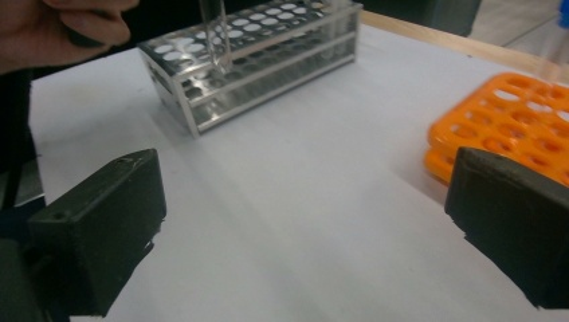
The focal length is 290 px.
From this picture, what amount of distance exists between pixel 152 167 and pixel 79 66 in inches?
19.47

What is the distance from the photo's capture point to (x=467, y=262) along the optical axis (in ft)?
0.624

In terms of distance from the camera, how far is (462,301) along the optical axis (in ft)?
0.570

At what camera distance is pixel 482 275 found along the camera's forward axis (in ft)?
0.602

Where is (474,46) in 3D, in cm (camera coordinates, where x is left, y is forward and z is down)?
(-29.5, 44.8, -17.7)

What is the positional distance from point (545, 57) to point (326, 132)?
17.4 centimetres

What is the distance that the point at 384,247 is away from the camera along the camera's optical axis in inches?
7.96

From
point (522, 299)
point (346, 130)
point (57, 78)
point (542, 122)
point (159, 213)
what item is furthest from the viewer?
point (57, 78)

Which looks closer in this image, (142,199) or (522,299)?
(142,199)

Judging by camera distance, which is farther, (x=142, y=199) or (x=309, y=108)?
(x=309, y=108)

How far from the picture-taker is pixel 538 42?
5.992 feet

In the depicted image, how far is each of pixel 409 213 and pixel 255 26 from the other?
24.9 cm

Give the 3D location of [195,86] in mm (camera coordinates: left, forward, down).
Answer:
(87, 284, -72)

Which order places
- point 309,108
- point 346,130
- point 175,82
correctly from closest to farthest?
point 175,82 < point 346,130 < point 309,108

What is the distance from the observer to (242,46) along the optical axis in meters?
0.288

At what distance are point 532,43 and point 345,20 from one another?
7.089 feet

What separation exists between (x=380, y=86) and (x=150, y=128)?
27.0cm

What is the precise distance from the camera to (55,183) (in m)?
0.272

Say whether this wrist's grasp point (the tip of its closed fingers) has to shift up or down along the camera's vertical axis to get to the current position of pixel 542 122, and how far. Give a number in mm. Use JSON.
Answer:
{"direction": "up", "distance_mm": 34}

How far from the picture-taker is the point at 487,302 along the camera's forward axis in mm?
172

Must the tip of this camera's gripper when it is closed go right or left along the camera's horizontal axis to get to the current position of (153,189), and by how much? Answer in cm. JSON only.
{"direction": "left", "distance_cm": 4.5}

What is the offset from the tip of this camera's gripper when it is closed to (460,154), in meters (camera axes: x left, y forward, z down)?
(-0.039, -0.034, -0.008)

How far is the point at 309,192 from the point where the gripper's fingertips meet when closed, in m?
0.132

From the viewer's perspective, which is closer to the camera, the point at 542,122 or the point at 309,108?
the point at 542,122

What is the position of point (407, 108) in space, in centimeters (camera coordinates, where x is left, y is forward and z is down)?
(-13.3, 31.5, -5.7)

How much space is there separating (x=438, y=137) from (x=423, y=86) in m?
0.157

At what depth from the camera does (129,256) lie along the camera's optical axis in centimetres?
7.0
